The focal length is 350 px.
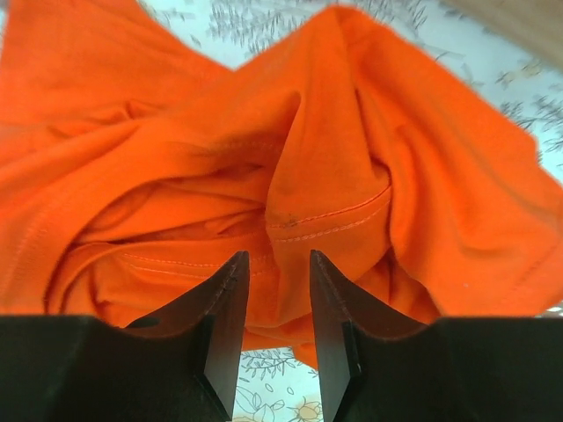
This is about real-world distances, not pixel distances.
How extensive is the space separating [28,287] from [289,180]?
161 mm

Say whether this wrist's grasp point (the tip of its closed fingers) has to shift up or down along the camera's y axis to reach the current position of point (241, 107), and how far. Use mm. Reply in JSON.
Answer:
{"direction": "up", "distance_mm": 68}

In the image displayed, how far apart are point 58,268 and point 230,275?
15.4cm

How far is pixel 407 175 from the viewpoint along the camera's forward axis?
0.17 metres

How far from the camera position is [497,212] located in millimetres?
164

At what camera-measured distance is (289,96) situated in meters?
0.15

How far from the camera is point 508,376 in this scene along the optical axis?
3.0cm

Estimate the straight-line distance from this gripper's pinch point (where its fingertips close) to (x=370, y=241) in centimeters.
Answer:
4.9

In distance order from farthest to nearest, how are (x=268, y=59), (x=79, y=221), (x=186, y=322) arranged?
(x=79, y=221), (x=268, y=59), (x=186, y=322)

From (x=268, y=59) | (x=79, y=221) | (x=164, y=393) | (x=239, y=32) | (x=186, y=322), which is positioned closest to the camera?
(x=164, y=393)

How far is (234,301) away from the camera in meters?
0.10

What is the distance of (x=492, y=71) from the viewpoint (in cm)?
21.6

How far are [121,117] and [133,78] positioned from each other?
28 millimetres

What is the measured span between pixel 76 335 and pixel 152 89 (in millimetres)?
227

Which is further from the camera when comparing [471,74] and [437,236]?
[471,74]

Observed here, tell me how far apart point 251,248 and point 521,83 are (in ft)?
0.65

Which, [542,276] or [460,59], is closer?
[542,276]

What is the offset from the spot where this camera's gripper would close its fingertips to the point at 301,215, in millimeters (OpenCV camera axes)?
(10, -19, 10)

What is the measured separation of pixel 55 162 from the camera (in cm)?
18.9

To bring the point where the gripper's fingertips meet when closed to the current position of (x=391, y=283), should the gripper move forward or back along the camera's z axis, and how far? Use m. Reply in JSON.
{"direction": "forward", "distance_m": 0.047}

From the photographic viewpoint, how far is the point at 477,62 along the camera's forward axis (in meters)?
0.22

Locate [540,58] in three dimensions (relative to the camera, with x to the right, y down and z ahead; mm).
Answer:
(159, -96, 211)

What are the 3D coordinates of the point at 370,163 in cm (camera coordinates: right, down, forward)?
(4.1, -2.4, 15.9)

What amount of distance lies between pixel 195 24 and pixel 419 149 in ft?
0.55

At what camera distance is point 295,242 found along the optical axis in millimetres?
164

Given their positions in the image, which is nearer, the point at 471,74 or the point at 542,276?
the point at 542,276

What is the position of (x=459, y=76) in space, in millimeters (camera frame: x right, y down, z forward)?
(113, -89, 218)
